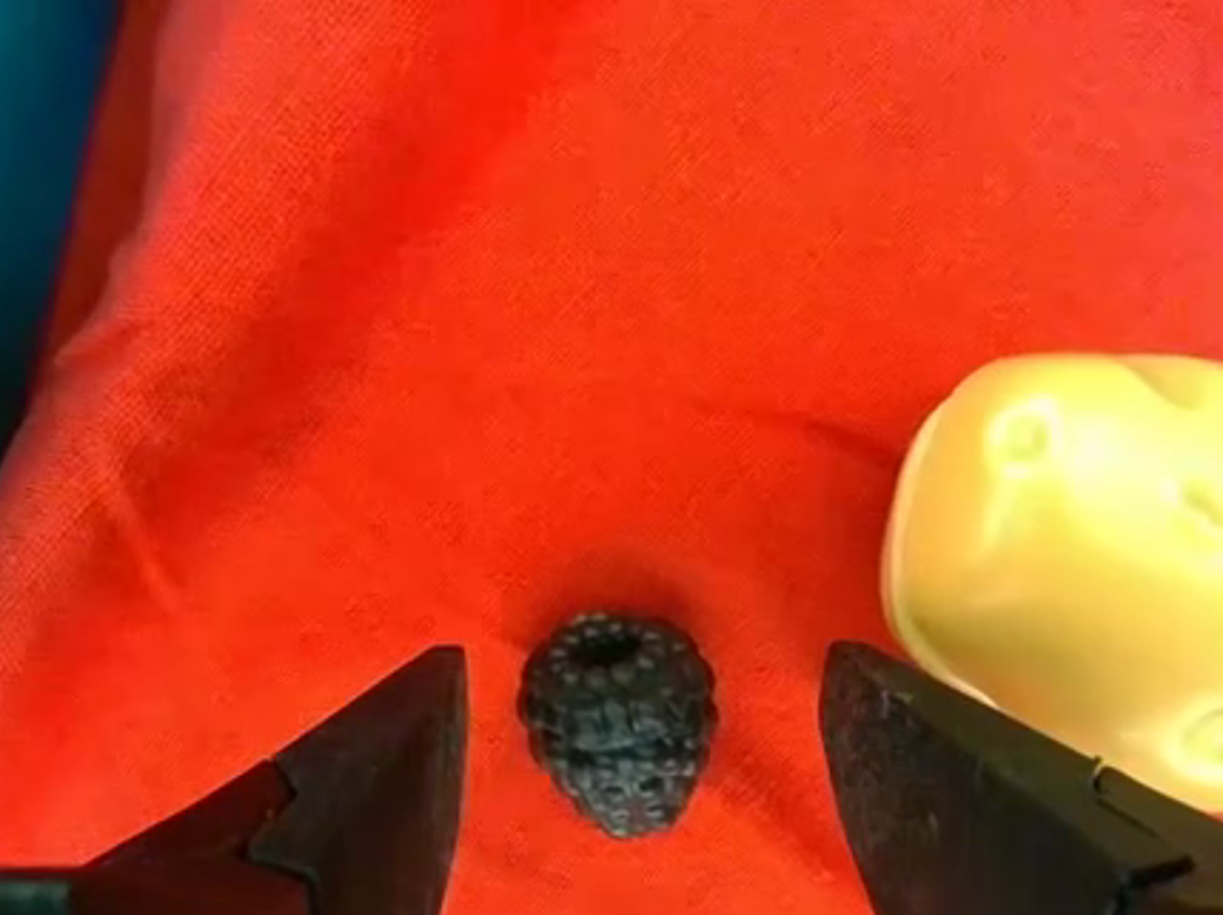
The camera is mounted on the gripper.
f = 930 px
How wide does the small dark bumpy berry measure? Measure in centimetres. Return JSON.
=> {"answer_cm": 2.3}
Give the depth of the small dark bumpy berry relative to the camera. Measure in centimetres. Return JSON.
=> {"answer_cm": 11.2}
